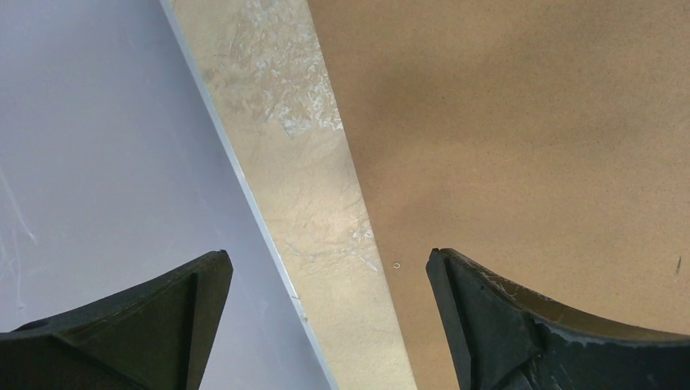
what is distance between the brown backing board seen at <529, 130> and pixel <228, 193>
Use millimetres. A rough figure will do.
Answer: 229
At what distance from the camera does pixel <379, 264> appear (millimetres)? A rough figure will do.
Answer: 258
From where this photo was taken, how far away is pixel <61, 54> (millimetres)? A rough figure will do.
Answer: 206
